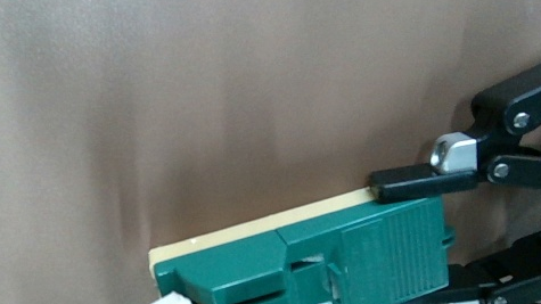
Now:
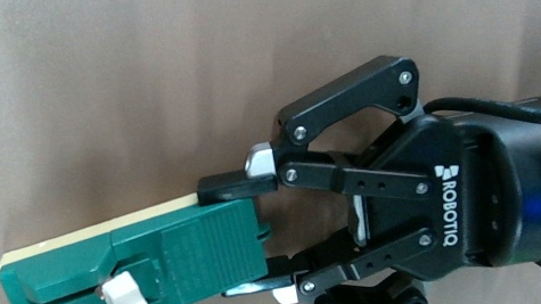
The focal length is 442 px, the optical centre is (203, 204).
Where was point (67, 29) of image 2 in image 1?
out of view
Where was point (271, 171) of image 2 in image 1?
[472, 165]
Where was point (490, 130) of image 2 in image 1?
out of view
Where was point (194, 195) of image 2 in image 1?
[363, 191]
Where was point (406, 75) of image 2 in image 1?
out of view
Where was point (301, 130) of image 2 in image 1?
[522, 116]
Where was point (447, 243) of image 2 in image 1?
out of view
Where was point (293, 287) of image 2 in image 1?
[476, 302]
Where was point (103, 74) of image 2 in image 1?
[276, 50]
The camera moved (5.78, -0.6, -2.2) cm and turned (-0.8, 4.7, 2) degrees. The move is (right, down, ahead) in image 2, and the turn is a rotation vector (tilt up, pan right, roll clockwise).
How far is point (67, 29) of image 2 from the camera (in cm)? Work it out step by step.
In image 1: out of view, so can't triangulate
Depth by eye ≈ 18.9 cm
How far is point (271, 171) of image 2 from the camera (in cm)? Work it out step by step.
In image 1: (472, 165)
Lens distortion: small
Corrected for the turn = (472, 165) rotated by (0.8, -4.7, -2) degrees = (423, 152)
Disparity in x = 423 - 271 = 152 px
Pixels from centre = 423 - 203 = 220 px
Depth = (focal length · move right - pixels from centre · move ahead) / disparity = (442 · 5.78 - 220 · (-2.2)) / 152 = (2554.76 - (-484)) / 152 = 3038.76 / 152 = 20.0 cm
